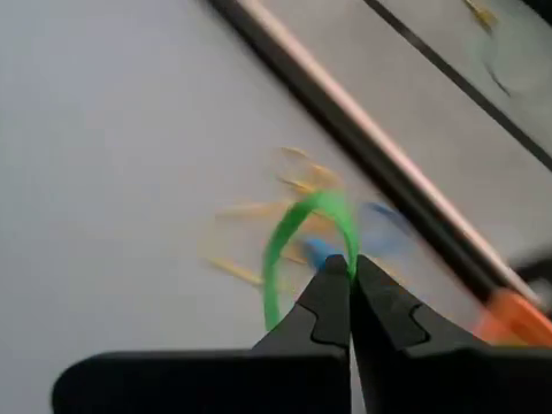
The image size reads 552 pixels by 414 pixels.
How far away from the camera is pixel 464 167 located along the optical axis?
1.47 m

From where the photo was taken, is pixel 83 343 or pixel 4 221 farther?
pixel 4 221

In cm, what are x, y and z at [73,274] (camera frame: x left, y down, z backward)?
(12.2, 4.1, -23.9)

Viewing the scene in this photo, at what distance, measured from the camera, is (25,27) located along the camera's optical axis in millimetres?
310

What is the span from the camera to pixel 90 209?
258 millimetres

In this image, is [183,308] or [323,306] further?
[183,308]

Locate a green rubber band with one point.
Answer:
(298,235)

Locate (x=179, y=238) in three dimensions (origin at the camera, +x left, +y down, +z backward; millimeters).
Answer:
(63, 21, -258)

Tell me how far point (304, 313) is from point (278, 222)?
204 millimetres

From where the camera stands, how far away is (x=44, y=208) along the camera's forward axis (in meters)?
0.25

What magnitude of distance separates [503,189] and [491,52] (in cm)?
84.0

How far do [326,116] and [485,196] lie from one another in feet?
4.49

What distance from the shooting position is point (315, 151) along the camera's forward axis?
0.30 metres

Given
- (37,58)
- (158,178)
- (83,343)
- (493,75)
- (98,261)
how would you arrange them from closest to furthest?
(83,343) < (98,261) < (158,178) < (37,58) < (493,75)

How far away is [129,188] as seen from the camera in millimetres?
268

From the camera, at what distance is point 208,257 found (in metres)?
0.26

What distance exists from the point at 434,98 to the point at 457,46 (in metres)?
0.43

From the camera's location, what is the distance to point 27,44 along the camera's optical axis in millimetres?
304
